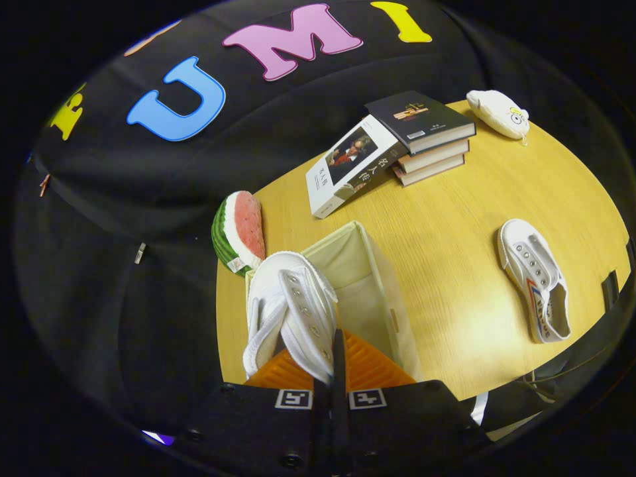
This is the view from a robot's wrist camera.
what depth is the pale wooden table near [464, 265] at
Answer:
The camera is 12 inches from the pale wooden table near [464, 265].
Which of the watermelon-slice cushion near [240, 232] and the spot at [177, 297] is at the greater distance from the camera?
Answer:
the spot at [177, 297]
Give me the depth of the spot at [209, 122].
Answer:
It's 22 inches away.
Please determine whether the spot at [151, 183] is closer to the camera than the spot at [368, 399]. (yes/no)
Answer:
No.
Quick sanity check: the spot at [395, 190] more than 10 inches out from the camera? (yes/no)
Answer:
Yes.
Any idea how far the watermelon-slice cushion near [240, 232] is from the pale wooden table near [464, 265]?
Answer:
21 inches
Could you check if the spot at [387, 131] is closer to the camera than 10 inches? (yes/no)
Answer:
No.
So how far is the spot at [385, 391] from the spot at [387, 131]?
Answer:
I get 19 inches.
